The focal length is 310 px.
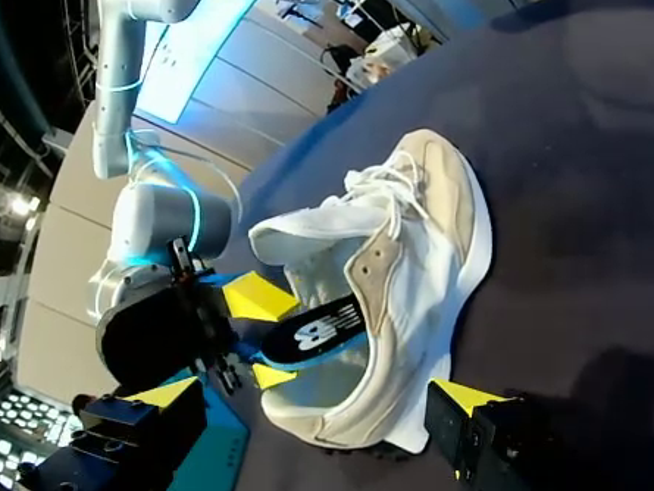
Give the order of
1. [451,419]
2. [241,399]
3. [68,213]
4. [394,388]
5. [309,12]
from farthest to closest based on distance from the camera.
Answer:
[309,12]
[68,213]
[241,399]
[394,388]
[451,419]

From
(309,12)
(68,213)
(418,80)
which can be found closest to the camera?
(418,80)

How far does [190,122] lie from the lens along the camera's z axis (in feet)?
6.58

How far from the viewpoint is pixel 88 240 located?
175.7 cm

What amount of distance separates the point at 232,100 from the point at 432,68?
2.21 m

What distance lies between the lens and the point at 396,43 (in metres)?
1.86

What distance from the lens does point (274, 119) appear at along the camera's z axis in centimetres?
241.1

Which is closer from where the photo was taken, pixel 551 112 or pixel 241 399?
pixel 551 112

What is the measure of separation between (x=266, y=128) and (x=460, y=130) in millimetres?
2324

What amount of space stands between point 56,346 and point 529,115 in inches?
111.51

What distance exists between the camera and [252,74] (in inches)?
89.25

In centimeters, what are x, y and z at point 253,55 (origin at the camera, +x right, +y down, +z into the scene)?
(-60.8, -164.5, 225.4)

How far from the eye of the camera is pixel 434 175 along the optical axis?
0.760 feet

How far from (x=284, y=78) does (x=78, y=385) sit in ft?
10.29

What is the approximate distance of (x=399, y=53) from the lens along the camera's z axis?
1.93m

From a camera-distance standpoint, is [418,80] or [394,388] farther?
[418,80]

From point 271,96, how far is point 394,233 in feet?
8.43

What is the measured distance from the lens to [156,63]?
4.900ft

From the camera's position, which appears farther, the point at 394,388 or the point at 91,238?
the point at 91,238

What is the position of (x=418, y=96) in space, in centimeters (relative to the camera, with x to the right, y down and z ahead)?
(13.3, -21.8, 40.1)

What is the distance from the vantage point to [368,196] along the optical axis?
0.22m

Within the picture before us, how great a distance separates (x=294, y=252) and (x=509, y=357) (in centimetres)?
17.0

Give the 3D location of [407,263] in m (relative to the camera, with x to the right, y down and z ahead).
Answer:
(0.051, 0.011, 0.191)
